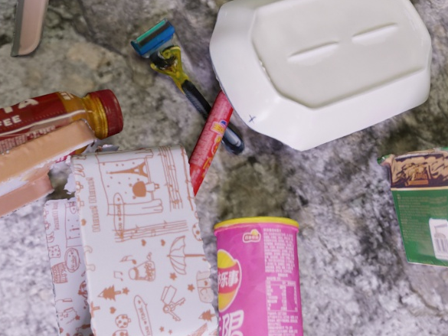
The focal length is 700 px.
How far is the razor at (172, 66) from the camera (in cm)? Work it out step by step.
Edge pixels: (150, 28), (237, 155)
Actual size across the line of sight ≈ 14.1 cm
Size in pixels = √((237 − 150)² + (155 − 28)²) = 154 px
Depth = focal length × actual size ÷ size in pixels = 700 × 14.1 ÷ 154 = 64.1 cm
